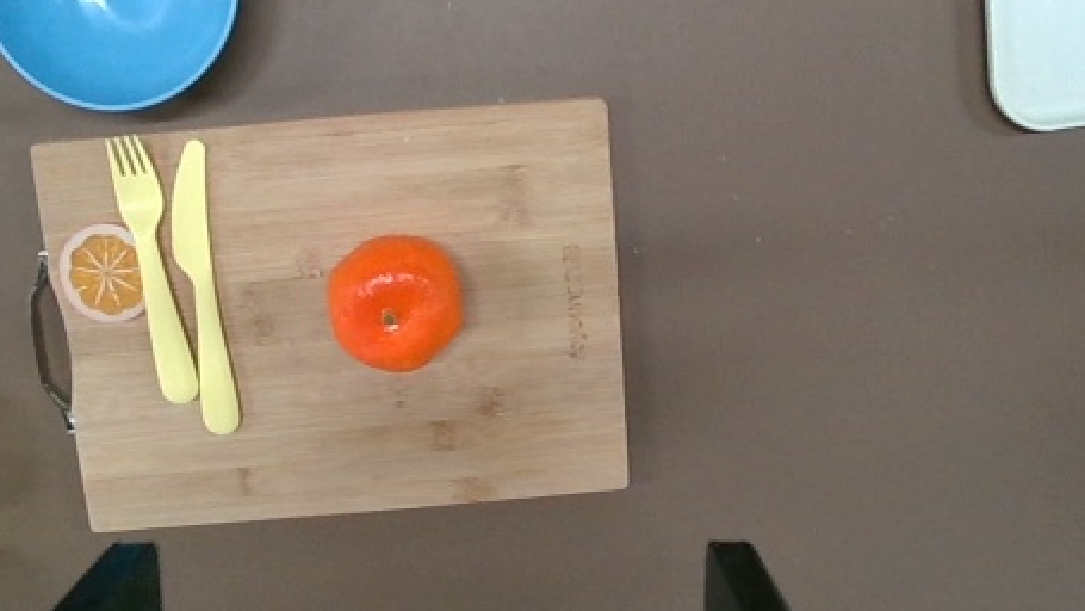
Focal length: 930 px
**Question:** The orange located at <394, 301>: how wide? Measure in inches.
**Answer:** 2.8 inches

